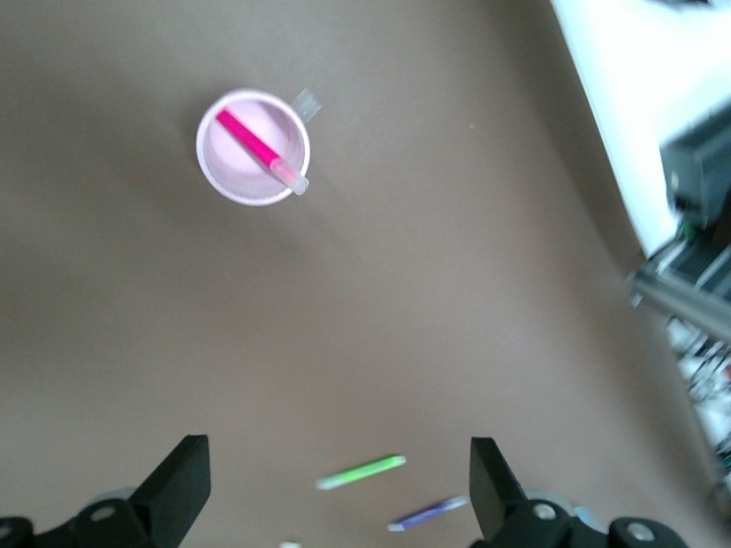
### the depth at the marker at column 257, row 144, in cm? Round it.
About 42 centimetres from the camera.

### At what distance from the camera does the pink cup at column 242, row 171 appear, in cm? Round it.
Approximately 44 centimetres.

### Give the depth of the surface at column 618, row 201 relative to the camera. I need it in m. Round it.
Approximately 0.60 metres.

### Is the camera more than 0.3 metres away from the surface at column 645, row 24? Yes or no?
yes

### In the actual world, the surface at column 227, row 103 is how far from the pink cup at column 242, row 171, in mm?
I get 68 millimetres.

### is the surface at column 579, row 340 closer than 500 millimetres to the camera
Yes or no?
no

